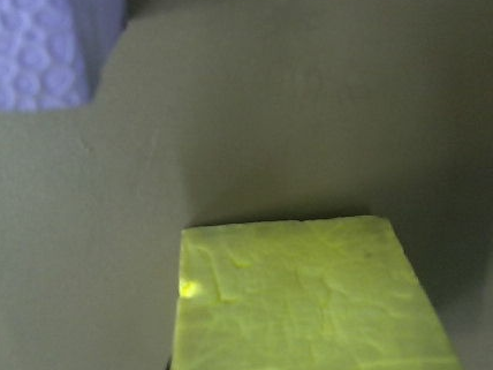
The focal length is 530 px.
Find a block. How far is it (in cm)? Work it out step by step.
Position in the image: (308, 331)
Opposite edges: (176, 325), (440, 325)
Span in the image = 440 − 176 = 264 px
Real span ≈ 6.0 cm
Distance = focal length × real span ÷ span in the image = 530 × 6.0 ÷ 264 = 12.0 cm
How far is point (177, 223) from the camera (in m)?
0.157
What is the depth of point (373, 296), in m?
0.129
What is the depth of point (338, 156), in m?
0.152
